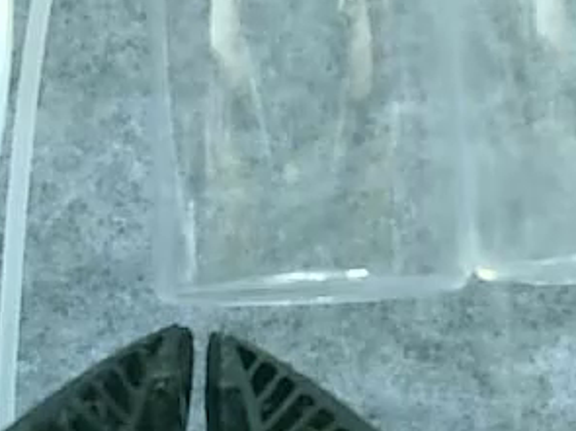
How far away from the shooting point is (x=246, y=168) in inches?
5.54

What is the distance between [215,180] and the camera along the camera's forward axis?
5.53 inches

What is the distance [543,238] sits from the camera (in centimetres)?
14.0

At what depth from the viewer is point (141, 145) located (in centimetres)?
14.1

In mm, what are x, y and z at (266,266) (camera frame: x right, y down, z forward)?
(-3, 8, 139)

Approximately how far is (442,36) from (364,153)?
0.023 metres

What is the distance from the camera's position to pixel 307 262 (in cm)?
13.9

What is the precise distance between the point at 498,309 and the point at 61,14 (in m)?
0.085

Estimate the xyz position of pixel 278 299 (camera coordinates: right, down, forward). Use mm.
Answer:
(-2, 13, 138)

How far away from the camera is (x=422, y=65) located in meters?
0.143

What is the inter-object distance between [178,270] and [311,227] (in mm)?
22

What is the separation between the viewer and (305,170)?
0.462 feet

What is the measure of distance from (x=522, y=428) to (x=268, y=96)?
65mm

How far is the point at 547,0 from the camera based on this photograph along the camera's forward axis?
144mm

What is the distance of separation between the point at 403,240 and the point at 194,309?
0.035 metres

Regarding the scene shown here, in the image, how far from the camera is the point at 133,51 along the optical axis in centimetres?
14.3

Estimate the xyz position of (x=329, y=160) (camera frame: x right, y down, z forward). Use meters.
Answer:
(0.007, -0.009, 0.141)

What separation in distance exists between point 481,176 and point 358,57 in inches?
1.08
